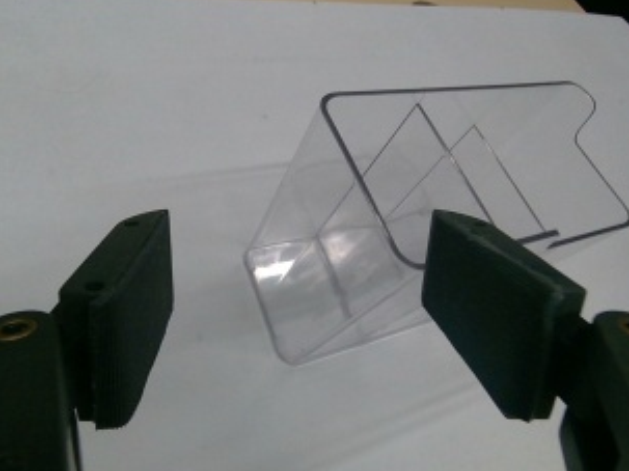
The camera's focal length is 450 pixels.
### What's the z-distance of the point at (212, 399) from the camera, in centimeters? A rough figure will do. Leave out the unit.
18

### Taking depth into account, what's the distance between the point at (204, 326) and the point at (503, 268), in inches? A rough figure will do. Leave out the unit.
5

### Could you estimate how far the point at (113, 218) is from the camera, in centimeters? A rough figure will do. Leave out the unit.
20

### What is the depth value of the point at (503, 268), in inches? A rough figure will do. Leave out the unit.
3

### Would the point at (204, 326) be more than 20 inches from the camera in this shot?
No

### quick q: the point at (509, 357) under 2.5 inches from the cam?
No

